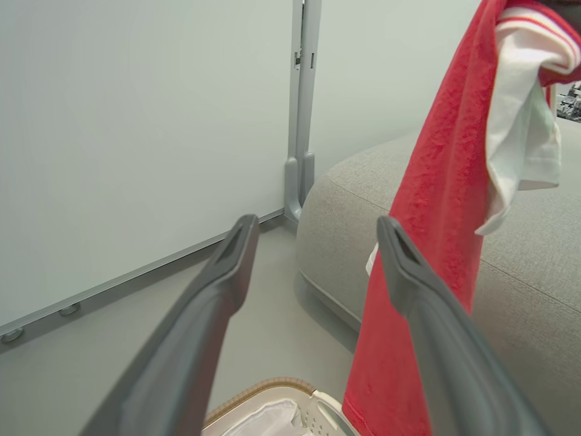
Of the spot at pixel [215, 62] and the spot at pixel [86, 304], the one farther from the camera is the spot at pixel [86, 304].
Of the spot at pixel [575, 333] and the spot at pixel [549, 65], the one farther from the camera is the spot at pixel [575, 333].
In camera coordinates, the spot at pixel [201, 163] has a depth of 26 inches.
The spot at pixel [211, 168] sits 27 inches from the camera.
The spot at pixel [310, 345] lies at roughly 24 inches from the camera.
The straight-line distance between the spot at pixel [201, 163] and the spot at pixel [86, 304] is 16 inches.
